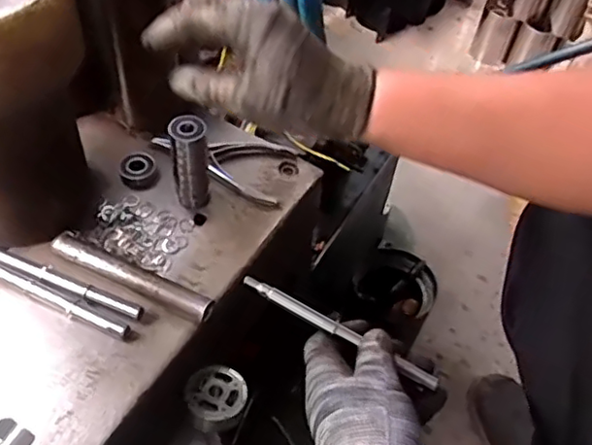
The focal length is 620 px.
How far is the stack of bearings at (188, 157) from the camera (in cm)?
54.6
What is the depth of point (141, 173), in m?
0.577
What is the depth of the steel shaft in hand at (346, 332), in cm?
47.4
